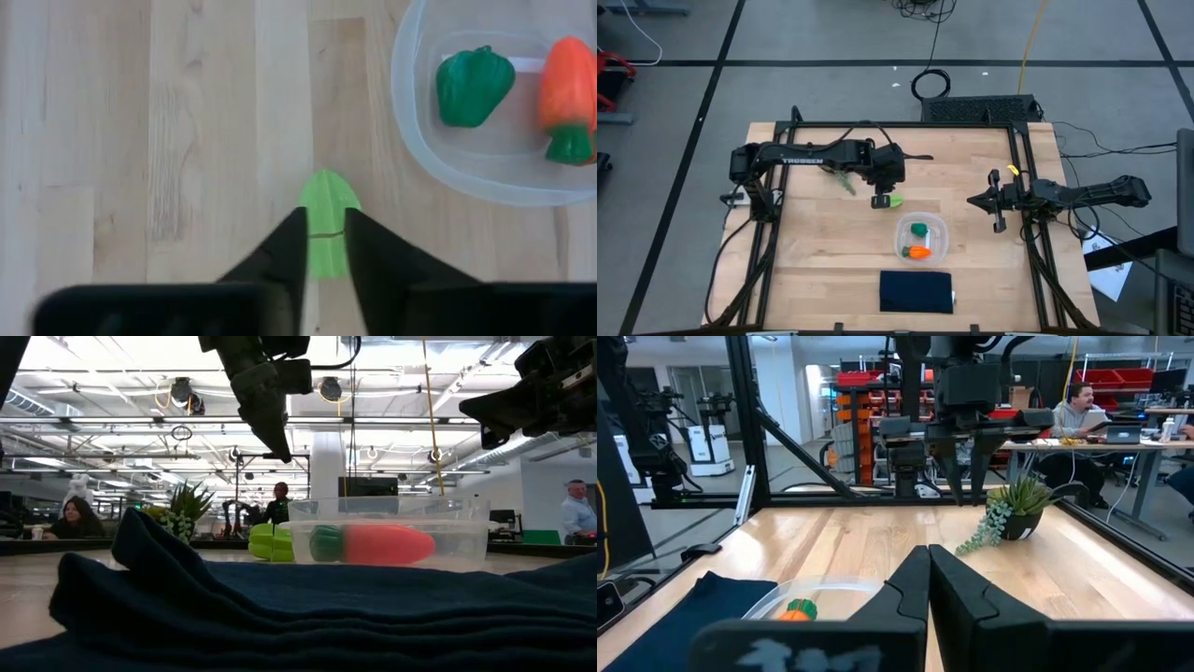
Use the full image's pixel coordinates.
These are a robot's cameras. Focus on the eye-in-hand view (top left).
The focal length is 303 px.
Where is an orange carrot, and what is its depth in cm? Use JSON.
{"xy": [569, 89], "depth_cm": 20.9}
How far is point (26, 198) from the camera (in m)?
0.259
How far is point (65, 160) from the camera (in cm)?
26.0
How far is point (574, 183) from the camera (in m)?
0.235
